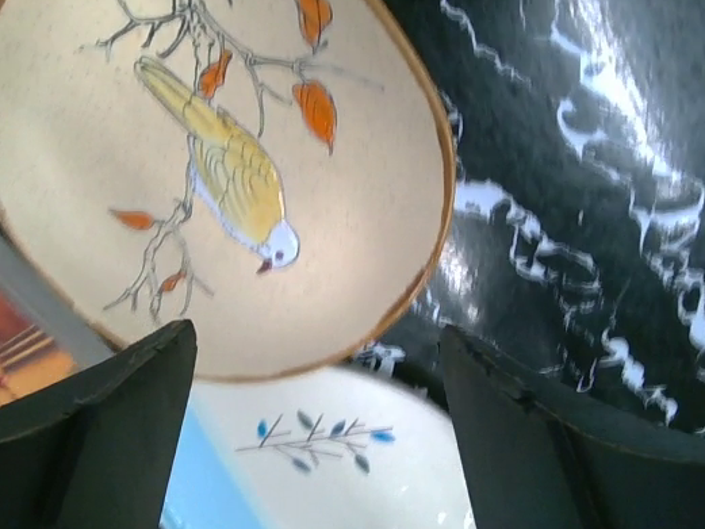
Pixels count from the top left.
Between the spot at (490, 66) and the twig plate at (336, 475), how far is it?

22.3 centimeters

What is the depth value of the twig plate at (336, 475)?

29.4 centimeters

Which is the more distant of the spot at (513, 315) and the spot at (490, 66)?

the spot at (513, 315)

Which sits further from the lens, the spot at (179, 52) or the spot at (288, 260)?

the spot at (288, 260)

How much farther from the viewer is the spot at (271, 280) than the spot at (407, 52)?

6.5 centimeters

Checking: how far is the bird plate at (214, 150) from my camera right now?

21.8 centimeters

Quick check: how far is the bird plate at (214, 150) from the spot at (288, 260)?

5.7 centimeters

